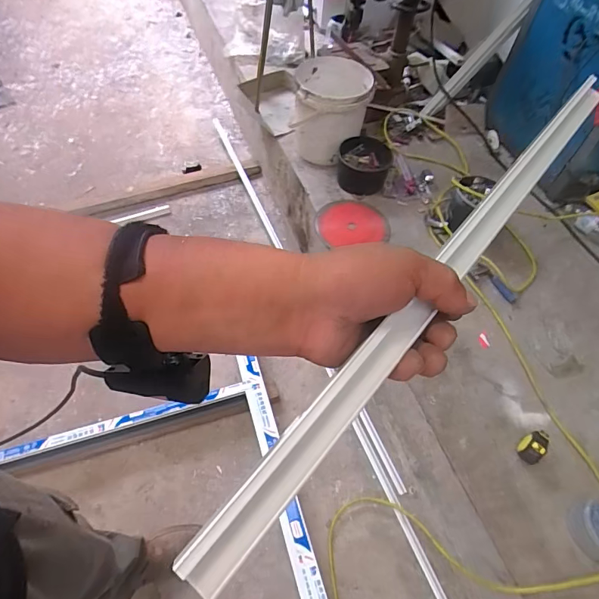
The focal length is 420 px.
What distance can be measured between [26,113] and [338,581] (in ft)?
7.851

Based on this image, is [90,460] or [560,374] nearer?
[560,374]

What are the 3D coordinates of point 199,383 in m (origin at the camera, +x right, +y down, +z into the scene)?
(-0.068, 0.057, 0.285)

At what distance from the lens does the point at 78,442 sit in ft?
3.673

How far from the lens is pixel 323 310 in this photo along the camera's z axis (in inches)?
9.49

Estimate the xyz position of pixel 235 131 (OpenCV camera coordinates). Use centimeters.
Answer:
(-31.9, -83.5, 210.5)

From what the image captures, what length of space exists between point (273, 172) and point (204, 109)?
3.100 ft

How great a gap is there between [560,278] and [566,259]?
0.083 metres

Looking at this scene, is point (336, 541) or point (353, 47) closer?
point (336, 541)

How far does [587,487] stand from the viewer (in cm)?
86.3

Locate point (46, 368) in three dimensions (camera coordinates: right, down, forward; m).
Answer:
(-0.801, 0.219, 1.337)

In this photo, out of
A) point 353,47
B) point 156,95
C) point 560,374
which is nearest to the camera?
point 560,374

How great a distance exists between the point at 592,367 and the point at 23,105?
2688 mm

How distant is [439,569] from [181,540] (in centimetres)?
63.0

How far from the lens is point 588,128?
1.052m

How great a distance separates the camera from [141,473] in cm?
114.0

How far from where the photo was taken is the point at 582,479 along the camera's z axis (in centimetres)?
87.4

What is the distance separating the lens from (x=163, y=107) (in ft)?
7.496

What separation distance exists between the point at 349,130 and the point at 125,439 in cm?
112.7

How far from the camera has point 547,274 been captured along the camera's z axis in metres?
1.155

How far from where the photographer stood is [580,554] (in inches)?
31.53

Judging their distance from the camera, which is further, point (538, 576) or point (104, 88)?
point (104, 88)

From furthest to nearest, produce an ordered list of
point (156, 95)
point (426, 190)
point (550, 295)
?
1. point (156, 95)
2. point (426, 190)
3. point (550, 295)
